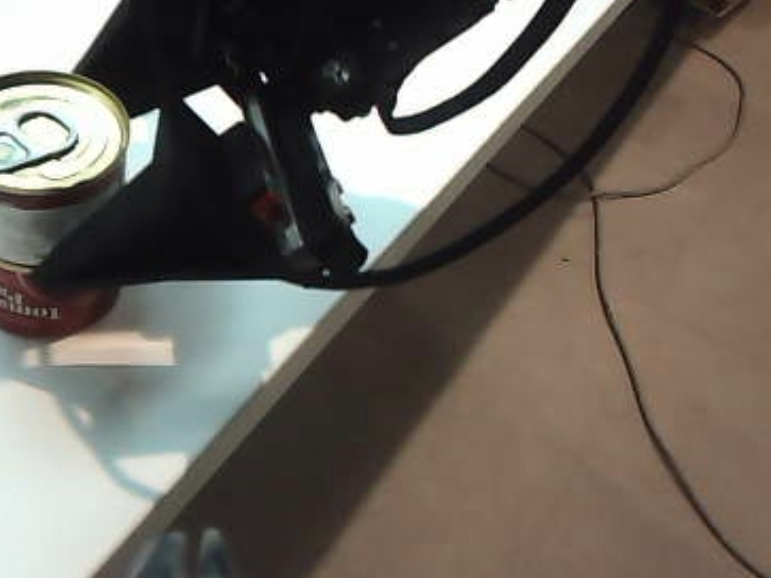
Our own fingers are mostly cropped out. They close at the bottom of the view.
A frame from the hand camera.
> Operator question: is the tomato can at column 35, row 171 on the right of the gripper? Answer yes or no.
No
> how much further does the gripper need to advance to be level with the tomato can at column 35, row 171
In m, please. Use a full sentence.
In the pointing direction, the distance still to close between the jaws and the tomato can at column 35, row 171 is 0.184 metres.
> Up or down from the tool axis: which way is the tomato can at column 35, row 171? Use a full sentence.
To aim directly at the tomato can at column 35, row 171, the end effector must shift, in its own frame, down.
